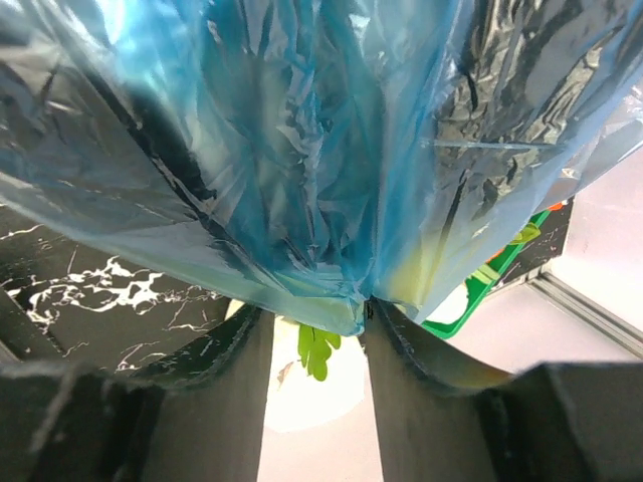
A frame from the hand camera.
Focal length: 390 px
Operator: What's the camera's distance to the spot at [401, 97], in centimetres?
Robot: 9.8 cm
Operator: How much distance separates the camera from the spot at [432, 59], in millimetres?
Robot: 95 mm
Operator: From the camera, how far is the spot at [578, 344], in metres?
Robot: 0.617 m
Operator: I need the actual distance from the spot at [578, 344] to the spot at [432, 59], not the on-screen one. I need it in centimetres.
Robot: 67.3 cm
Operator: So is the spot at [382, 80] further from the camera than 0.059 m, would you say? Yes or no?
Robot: yes
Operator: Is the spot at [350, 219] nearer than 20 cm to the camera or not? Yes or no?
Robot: yes
